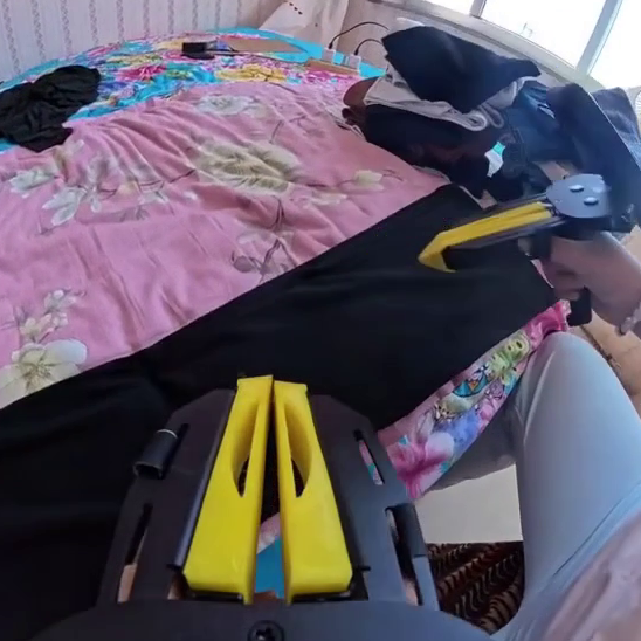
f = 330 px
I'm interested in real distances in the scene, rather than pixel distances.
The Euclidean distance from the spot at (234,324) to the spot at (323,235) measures 0.190 meters.
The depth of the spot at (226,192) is 0.466 meters.
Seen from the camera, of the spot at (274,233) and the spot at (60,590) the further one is the spot at (274,233).
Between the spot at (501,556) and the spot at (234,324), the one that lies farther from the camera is the spot at (501,556).
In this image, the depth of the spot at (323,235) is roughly 0.436 meters.
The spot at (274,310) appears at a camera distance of 0.344 meters.
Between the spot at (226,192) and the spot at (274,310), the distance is 0.236 meters.
